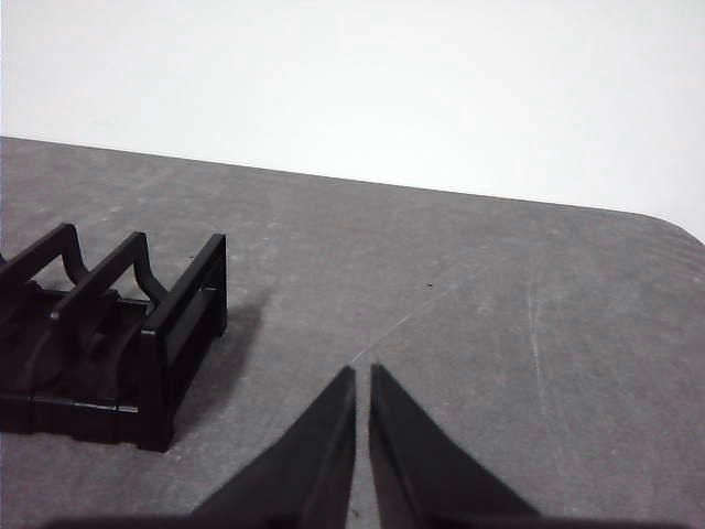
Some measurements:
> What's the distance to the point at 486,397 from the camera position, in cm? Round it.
Around 34 centimetres.
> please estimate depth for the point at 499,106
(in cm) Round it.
Estimated at 67 centimetres.
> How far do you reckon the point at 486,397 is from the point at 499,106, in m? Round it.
The distance is about 0.46 metres.
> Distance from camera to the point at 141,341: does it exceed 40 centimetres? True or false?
False.
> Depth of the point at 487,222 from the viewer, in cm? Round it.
About 64 centimetres from the camera.
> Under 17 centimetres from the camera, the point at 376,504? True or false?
False.
